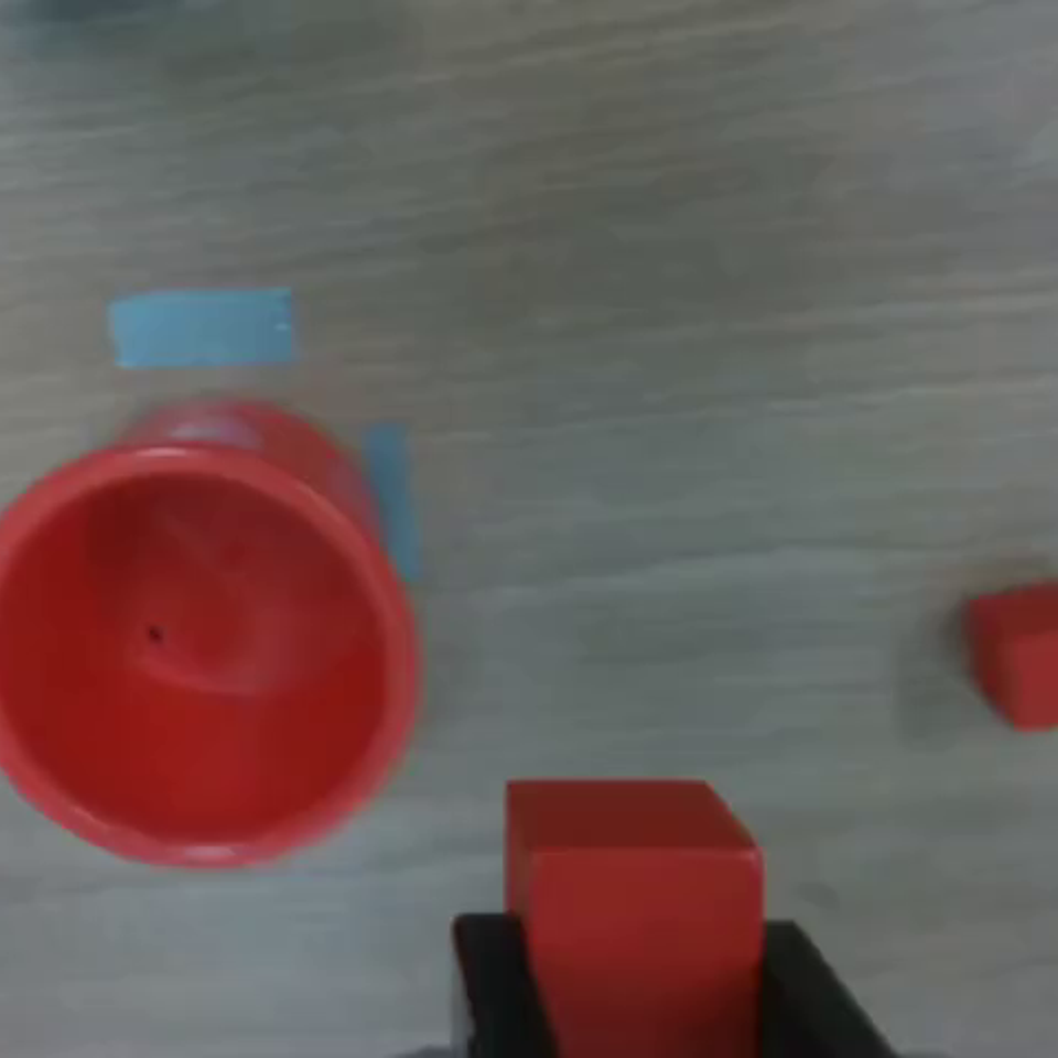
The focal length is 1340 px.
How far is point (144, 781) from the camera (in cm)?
30.8
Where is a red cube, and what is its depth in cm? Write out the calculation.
Position in the image: (1015, 627)
Edges: (1016, 589), (1016, 726)
Size in the image = 726 - 589 = 137 px
Actual size ~ 3.5 cm
Distance = focal length * actual size / size in the image = 1340 * 3.5 / 137 = 34.2 cm
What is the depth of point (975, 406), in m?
0.327
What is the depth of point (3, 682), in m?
0.288
